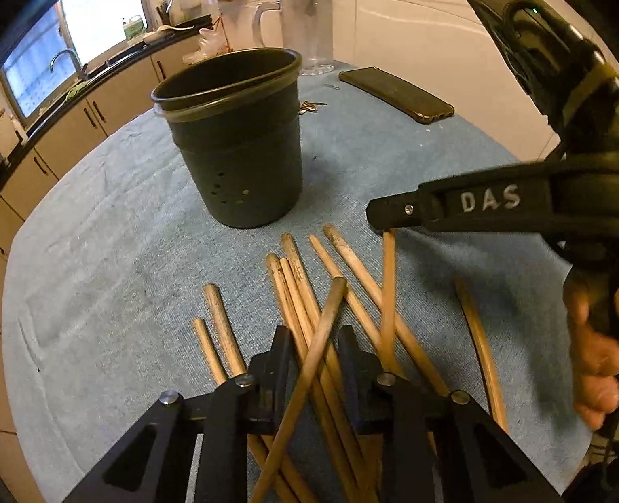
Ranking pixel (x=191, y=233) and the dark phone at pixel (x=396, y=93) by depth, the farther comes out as the dark phone at pixel (x=396, y=93).
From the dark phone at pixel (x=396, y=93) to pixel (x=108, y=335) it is 40 centimeters.
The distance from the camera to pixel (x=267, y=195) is 15 centimeters.
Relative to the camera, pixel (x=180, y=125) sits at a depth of 10 centimeters.
